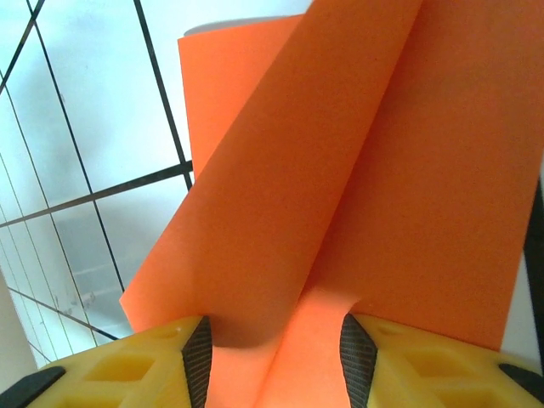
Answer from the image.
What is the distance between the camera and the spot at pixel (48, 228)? Approximately 28 centimeters
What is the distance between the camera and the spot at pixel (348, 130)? Approximately 7 centimeters
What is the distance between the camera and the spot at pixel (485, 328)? Approximately 7 centimeters
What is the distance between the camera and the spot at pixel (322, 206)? Approximately 8 centimeters
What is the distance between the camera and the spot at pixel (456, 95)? Approximately 6 centimeters
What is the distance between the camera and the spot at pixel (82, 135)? Approximately 18 centimeters
